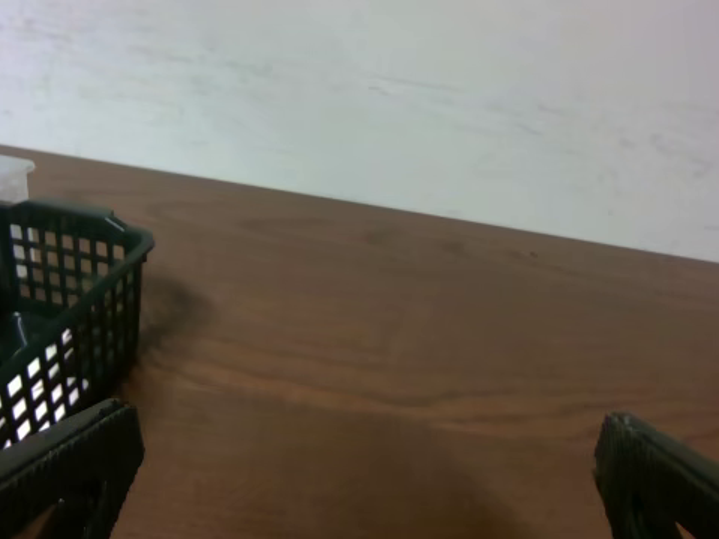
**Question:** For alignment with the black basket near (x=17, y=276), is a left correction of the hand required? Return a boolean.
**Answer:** True

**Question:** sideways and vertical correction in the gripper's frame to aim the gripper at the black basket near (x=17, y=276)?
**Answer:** Left: 0.245 metres and down: 0.075 metres.

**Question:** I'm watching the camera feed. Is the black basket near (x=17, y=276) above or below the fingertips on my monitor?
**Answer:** Above.

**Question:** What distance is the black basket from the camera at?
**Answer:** 0.337 metres.

